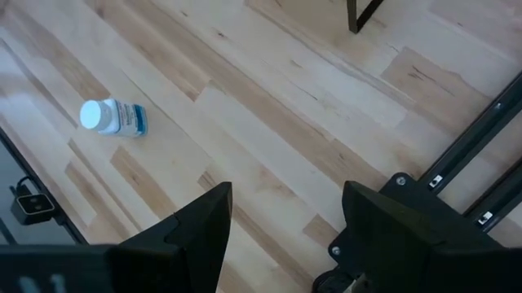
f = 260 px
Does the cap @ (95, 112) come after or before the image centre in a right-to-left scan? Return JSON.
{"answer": "after"}
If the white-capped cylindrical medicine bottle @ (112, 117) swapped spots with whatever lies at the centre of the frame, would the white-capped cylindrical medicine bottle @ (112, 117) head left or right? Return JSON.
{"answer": "right"}
